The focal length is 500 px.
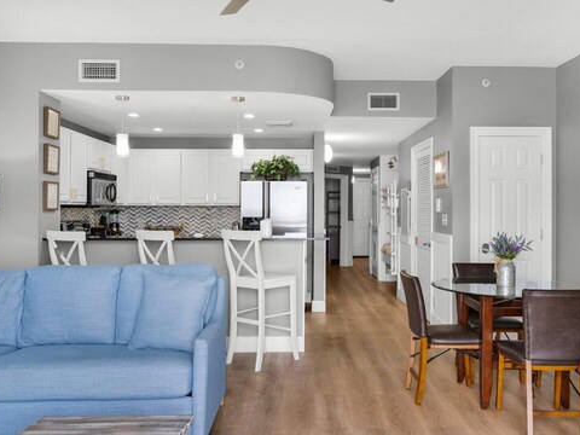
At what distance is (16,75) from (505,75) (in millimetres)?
4590

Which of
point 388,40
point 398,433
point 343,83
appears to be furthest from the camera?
point 343,83

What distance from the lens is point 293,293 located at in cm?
426

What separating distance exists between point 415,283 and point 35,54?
12.6 ft

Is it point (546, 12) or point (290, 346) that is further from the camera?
point (290, 346)

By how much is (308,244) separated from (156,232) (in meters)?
3.02

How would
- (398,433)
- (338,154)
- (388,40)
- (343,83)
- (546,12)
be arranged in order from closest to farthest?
(398,433) → (546,12) → (388,40) → (343,83) → (338,154)

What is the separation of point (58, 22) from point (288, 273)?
9.14ft

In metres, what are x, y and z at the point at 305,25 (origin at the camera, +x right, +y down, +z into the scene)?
(0.12, -1.53, 3.96)

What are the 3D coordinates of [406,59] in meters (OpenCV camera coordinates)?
(1.13, -1.52, 4.74)

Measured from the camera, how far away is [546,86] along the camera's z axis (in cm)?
481

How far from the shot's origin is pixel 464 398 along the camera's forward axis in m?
3.37

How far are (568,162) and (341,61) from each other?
237 cm

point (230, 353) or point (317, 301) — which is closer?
point (230, 353)

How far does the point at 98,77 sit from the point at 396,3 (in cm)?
268

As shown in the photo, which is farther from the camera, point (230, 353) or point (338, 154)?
point (338, 154)

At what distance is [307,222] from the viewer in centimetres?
686

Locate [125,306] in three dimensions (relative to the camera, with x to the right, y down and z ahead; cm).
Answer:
(-100, 54, 308)

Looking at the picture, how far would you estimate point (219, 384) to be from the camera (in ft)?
9.60

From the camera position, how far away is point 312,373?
3.90 m

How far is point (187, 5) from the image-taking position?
11.9 feet

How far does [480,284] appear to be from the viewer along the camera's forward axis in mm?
3555

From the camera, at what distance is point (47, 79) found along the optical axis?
453 centimetres
